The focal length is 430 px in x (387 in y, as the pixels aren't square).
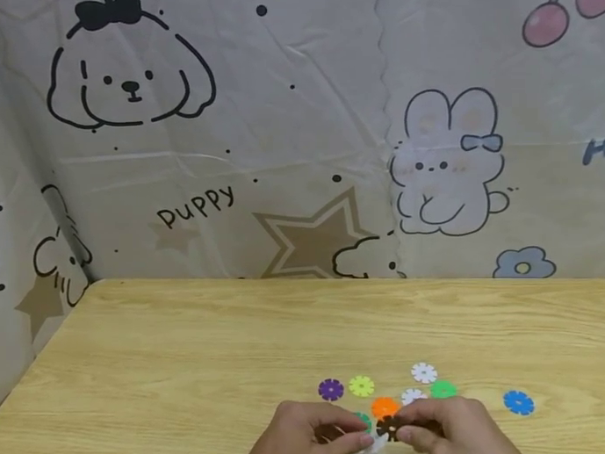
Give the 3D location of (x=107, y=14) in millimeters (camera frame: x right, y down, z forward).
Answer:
(-244, -295, 522)

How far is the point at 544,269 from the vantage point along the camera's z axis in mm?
704

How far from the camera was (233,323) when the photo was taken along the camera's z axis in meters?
0.679

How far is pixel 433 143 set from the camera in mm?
601

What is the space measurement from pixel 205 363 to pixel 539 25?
0.632m

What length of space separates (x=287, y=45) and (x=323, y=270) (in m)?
0.395

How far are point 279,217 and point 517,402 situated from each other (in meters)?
0.411

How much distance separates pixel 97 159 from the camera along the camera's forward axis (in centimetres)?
64.0

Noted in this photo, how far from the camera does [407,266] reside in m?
0.725

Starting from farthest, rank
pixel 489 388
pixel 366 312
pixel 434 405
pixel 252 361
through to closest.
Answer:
pixel 366 312, pixel 252 361, pixel 489 388, pixel 434 405

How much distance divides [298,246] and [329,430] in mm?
317

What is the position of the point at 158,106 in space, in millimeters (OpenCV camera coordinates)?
(-202, -187, 591)

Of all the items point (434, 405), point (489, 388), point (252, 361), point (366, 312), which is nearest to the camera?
point (434, 405)

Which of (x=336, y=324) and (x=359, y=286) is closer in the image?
(x=336, y=324)

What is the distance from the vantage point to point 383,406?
542 millimetres

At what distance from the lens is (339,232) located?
0.693 m

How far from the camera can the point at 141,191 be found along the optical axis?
680 mm

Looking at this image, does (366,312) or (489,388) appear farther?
(366,312)

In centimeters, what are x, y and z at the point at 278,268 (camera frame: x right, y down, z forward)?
(-4.1, 8.0, 74.9)

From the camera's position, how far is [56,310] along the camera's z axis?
27.11 inches

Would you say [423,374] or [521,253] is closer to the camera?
[423,374]

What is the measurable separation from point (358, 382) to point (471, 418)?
0.674ft

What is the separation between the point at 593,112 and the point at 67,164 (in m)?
0.734
